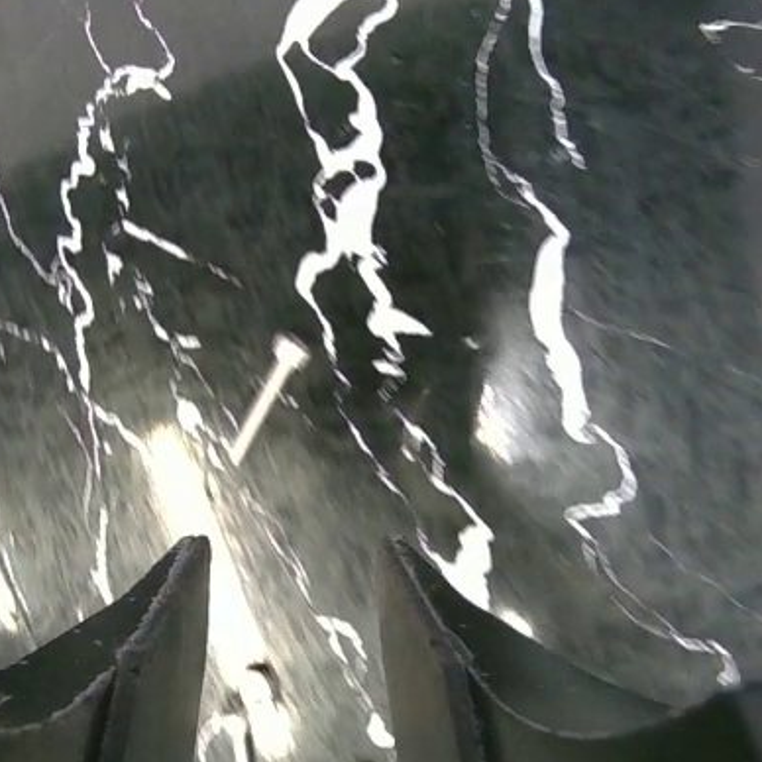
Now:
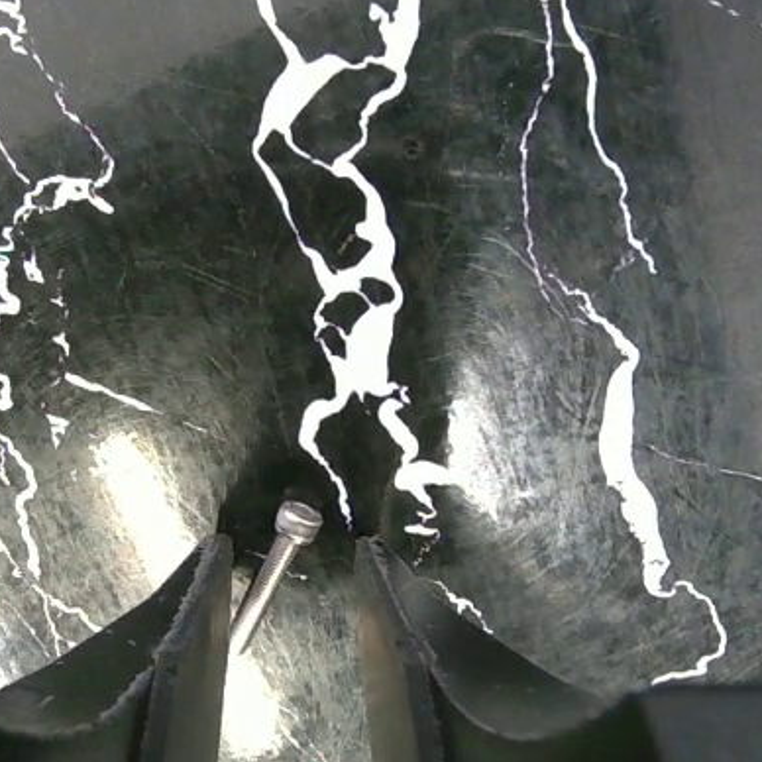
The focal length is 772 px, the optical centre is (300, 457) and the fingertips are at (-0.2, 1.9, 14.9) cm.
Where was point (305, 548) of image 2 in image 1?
[296, 375]
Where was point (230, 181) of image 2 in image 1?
[259, 78]
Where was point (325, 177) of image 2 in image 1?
[330, 79]
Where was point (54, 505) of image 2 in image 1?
[105, 331]
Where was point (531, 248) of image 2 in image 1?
[485, 143]
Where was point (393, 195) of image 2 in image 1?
[382, 96]
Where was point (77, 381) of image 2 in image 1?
[132, 230]
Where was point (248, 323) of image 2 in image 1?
[265, 190]
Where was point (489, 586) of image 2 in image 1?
[440, 420]
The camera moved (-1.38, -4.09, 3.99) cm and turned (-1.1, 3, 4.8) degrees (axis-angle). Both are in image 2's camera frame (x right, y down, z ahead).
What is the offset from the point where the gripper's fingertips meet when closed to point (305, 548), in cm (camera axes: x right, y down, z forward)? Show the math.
Same point in image 1: (296, 375)
Lens distortion: small
Without the rotation = (296, 375) rotated by (1.1, -3, -4.8) degrees = (248, 362)
Shift in y = 362 − 548 = -186 px
Pixels from centre = 362 − 457 = -95 px
Depth = (focal length × move down − pixels from centre × move ahead) ÷ shift = (772 × (-4.09) − (-95) × 3.99) ÷ (-186) = (-3157.48 − (-379.05)) ÷ (-186) = -2778.43 ÷ (-186) = 14.9 cm
Right of the camera = (x − centre x) × depth ÷ focal length = (305 − 300) × 14.9 ÷ 772 = 0.1 cm
Down from the camera = (y − centre y) × depth ÷ focal length = (548 − 457) × 14.9 ÷ 772 = 1.8 cm
Offset = (right, down, depth) − fingertips = (0.1, 1.8, 14.9) − (-0.2, 1.9, 14.9) = (0.3, -0.1, 0.0) cm
Between the fingers? yes
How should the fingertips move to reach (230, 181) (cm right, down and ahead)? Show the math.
Same point in image 1: (259, 78)
Lens distortion: small
Without the rotation = (259, 78) rotated by (1.1, -3, -4.8) degrees = (185, 64)
Shift in y = 64 − 181 = -117 px
Pixels from centre = 64 − 457 = -393 px
Depth = (focal length × move down − pixels from centre × move ahead) ÷ shift = (772 × (-4.09) − (-393) × 3.99) ÷ (-117) = (-3157.48 − (-1568.07)) ÷ (-117) = -1589.41 ÷ (-117) = 13.6 cm
Right of the camera = (x − centre x) × depth ÷ focal length = (230 − 300) × 13.6 ÷ 772 = -1.2 cm
Down from the camera = (y − centre y) × depth ÷ focal length = (181 − 457) × 13.6 ÷ 772 = -4.9 cm
Offset = (right, down, depth) − fingertips = (-1.2, -4.9, 13.6) − (-0.2, 1.9, 14.9) = (-1.0, -6.8, -1.3) cm
Between the fingers? no
